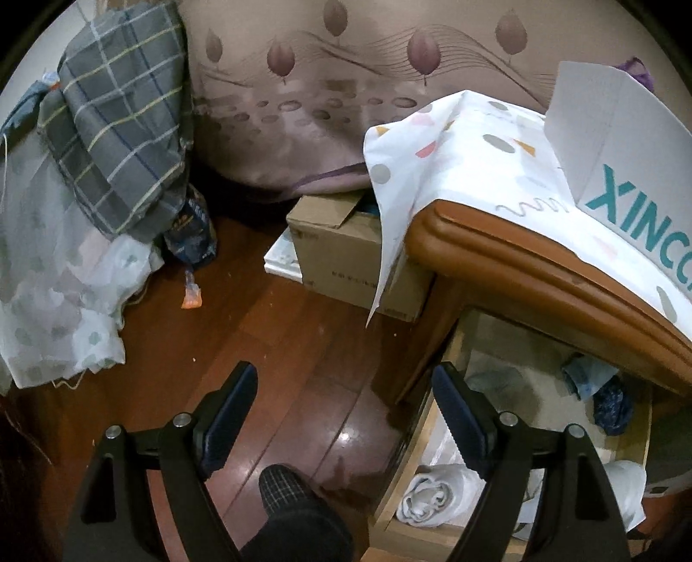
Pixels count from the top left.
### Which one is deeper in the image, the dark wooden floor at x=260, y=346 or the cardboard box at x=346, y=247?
The dark wooden floor is further.

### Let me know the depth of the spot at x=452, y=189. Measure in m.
It's roughly 0.132 metres from the lens.

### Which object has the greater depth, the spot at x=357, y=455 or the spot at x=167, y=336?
The spot at x=167, y=336 is the more distant one.

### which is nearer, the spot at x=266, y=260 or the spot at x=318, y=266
The spot at x=318, y=266 is closer.

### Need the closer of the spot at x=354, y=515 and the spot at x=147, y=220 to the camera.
the spot at x=354, y=515

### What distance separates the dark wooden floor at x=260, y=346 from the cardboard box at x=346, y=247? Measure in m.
0.316 metres

